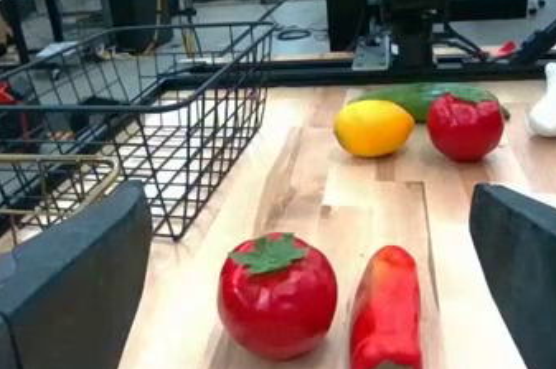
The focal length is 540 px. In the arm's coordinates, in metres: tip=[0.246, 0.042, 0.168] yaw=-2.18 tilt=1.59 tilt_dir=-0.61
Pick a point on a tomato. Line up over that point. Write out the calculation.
Tomato: at (276, 294)
Spot straight below the gripper: below the image
Gap right in the image ≈ -0.018 m
Gap up in the image ≈ 0.137 m
Image right, in the arm's axes = (cos(yaw), sin(yaw)) = (cos(-2.18), sin(-2.18)) = (-0.572, -0.820)
Image up, in the arm's axes = (-sin(yaw), cos(yaw)) = (0.820, -0.572)
Move = gap right · image right + gap up · image up = -0.018 · (-0.572, -0.820) + 0.137 · (0.820, -0.572) = (0.123, -0.064) m
Goal = tip + move = (0.246, 0.042) + (0.123, -0.064) = (0.369, -0.022) m
Length of the move = √(0.123² + (-0.064)²) = 0.139 m
Lined up already (within 0.02 m)? 0.139 ≥ 0.02, so no
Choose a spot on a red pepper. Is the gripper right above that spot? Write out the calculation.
Red pepper: at (388, 322)
Spot straight below the gripper: below the image
Gap right in the image ≈ 0.039 m
Gap up in the image ≈ 0.132 m
Image right, in the arm's axes = (cos(yaw), sin(yaw)) = (cos(-2.18), sin(-2.18)) = (-0.572, -0.820)
Image up, in the arm's axes = (-sin(yaw), cos(yaw)) = (0.820, -0.572)
Move = gap right · image right + gap up · image up = 0.039 · (-0.572, -0.820) + 0.132 · (0.820, -0.572) = (0.086, -0.107) m
Goal = tip + move = (0.246, 0.042) + (0.086, -0.107) = (0.332, -0.065) m
Length of the move = √(0.086² + (-0.107)²) = 0.137 m
Lined up (within 0.02 m)? 0.137 ≥ 0.02, so no
